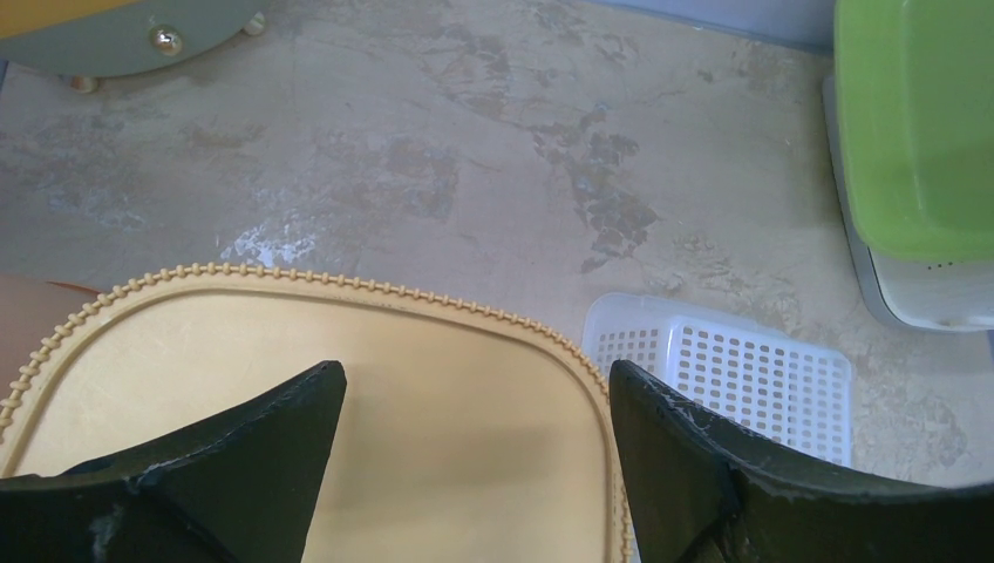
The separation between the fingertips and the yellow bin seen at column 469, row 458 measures 0.04 m.
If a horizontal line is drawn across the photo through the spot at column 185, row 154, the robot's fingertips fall below it.
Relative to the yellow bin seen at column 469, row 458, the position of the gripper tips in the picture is higher.
